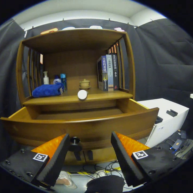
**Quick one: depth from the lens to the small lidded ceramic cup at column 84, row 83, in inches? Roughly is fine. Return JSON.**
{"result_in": 26}

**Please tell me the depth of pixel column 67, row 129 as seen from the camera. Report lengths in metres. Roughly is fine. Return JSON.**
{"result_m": 0.19}

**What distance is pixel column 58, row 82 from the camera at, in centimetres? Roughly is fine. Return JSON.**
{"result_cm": 61}

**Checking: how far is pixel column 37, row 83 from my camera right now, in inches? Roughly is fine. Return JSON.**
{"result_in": 21}

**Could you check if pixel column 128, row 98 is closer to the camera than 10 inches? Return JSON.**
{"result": false}

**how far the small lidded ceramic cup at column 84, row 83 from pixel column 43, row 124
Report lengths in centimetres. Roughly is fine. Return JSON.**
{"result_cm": 53}

